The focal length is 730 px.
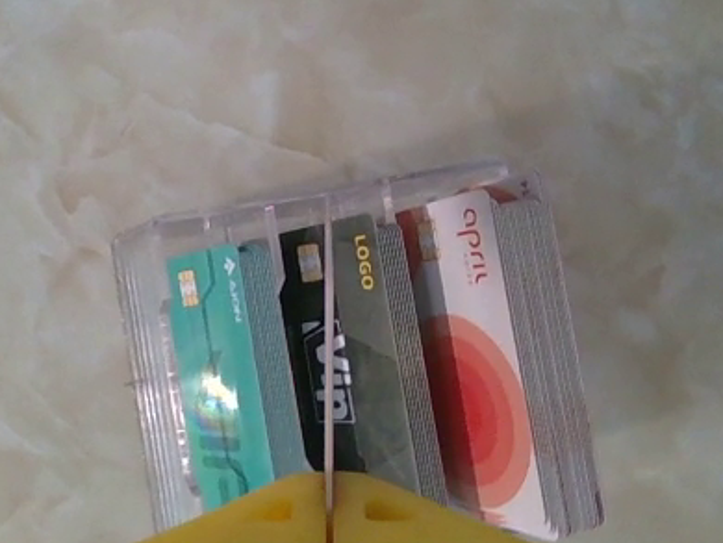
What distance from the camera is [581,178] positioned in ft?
0.914

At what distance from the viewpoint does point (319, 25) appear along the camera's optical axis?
10.30 inches

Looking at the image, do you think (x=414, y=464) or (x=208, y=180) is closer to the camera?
(x=414, y=464)

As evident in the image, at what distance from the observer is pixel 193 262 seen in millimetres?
216

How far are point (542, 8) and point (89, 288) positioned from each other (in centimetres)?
19.7

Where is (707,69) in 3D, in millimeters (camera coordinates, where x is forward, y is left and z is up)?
(291, -136, 80)

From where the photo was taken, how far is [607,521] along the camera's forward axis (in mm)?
275

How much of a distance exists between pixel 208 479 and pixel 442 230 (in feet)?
0.337

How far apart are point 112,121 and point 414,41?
113mm

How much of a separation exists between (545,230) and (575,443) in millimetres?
55

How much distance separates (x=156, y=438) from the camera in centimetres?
24.5

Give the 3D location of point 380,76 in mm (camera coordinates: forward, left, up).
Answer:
(265, -7, 71)

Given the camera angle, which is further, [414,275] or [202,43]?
[202,43]

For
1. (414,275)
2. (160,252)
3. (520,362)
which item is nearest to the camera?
(520,362)

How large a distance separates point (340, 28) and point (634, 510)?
207 mm

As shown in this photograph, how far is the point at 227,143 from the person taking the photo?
9.99 inches

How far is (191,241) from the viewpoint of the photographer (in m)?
0.248

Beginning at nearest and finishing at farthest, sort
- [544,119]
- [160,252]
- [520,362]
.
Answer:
[520,362], [160,252], [544,119]

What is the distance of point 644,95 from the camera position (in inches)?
11.23

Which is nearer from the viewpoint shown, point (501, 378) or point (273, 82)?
point (501, 378)

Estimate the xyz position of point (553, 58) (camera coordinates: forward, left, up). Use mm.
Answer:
(279, -73, 81)

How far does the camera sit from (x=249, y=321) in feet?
0.662

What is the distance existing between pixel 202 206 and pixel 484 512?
0.439 ft
